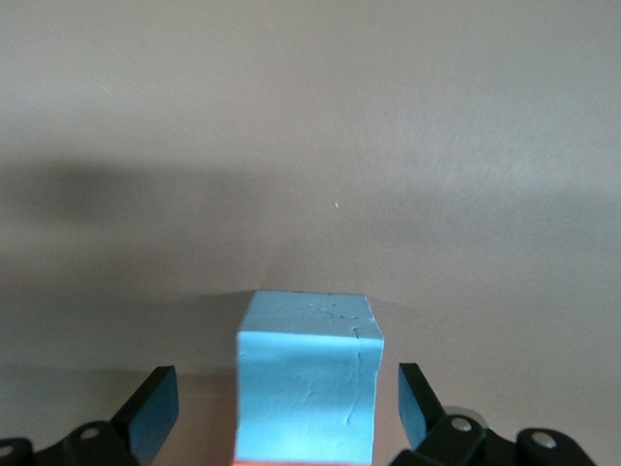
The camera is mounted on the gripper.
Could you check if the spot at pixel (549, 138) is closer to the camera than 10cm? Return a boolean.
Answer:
false
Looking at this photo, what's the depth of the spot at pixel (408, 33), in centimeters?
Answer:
around 19.5cm
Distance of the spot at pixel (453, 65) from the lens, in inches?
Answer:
around 7.8in
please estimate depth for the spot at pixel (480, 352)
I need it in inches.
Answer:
around 8.7in
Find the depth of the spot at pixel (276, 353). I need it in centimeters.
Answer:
around 15.4cm
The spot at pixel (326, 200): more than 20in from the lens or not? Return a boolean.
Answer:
false
